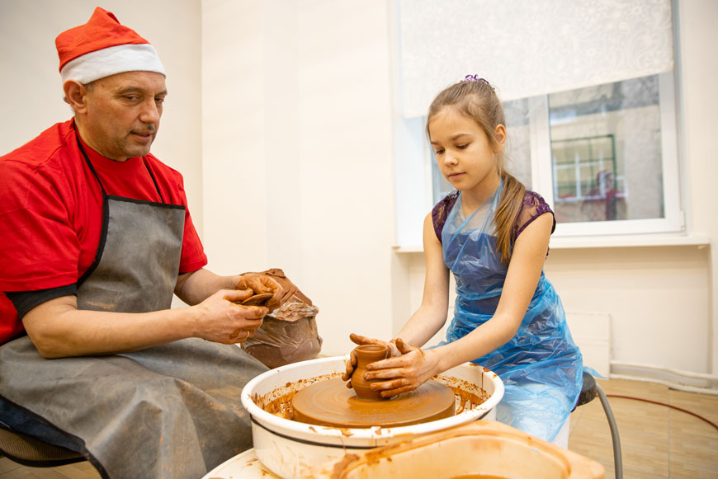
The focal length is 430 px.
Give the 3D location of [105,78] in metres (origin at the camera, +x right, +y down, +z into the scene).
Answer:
(-0.66, -0.42, 1.13)

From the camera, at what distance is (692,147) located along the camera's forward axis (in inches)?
95.6

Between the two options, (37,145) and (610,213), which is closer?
(37,145)

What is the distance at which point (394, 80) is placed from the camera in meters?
3.22

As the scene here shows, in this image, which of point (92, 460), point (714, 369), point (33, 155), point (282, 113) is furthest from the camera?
point (282, 113)

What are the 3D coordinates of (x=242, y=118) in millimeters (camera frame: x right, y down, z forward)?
(-897, -932, 3336)

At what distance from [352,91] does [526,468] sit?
3.10 metres

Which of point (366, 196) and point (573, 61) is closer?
point (573, 61)

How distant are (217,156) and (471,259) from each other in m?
2.76

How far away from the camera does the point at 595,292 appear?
2.78 meters

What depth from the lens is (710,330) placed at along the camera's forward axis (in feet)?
7.95

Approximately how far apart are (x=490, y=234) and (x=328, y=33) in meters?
2.84

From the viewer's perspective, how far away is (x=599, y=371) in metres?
2.69

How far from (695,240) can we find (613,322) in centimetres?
67

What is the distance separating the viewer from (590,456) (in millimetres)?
1780

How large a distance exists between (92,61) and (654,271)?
2.97 meters

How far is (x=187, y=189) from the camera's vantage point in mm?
3465

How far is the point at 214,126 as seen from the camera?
3.49 m

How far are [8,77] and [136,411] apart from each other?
246cm

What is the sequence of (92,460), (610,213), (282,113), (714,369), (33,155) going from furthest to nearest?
1. (282,113)
2. (610,213)
3. (714,369)
4. (33,155)
5. (92,460)

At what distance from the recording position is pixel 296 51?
3.65m

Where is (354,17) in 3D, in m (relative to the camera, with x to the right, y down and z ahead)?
(-0.04, -1.71, 3.35)

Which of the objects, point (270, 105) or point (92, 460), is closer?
point (92, 460)
